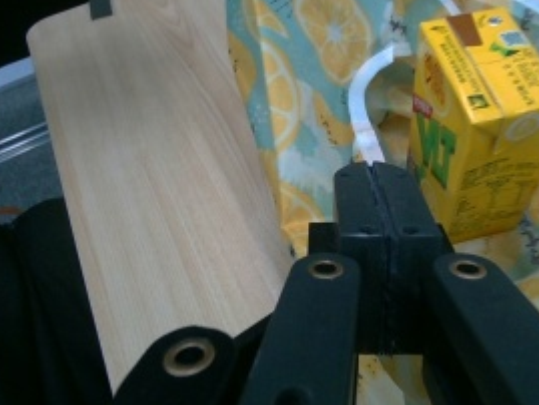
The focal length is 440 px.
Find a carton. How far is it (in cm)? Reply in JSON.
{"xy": [483, 119], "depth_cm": 15.3}
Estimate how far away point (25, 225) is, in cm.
39.2
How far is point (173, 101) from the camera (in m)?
0.34
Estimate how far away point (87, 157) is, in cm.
30.9
